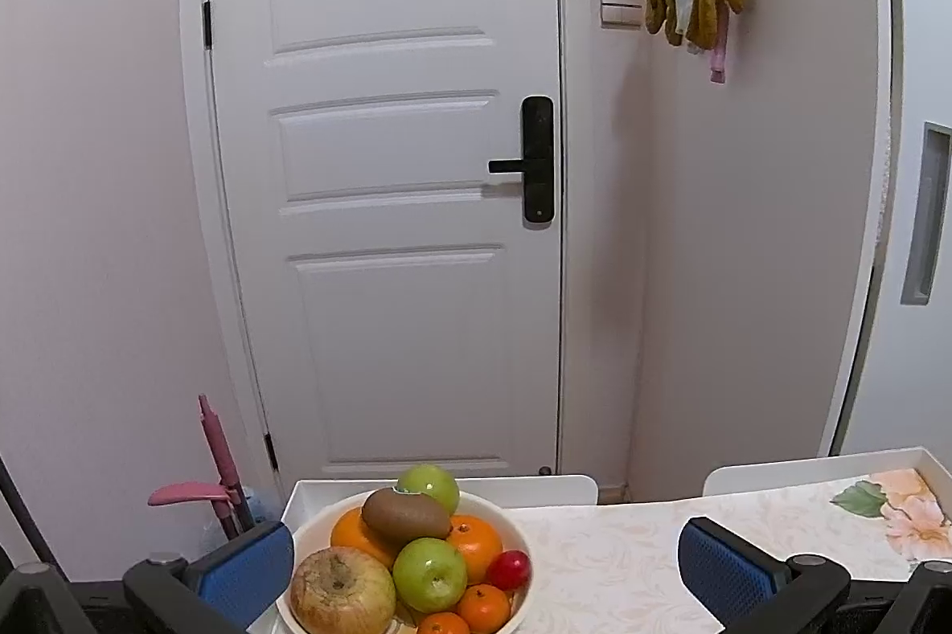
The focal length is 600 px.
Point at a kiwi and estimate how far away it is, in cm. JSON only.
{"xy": [397, 515], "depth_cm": 40.6}
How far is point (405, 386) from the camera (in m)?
1.420
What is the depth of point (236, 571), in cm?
11.5
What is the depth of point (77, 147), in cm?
72.3
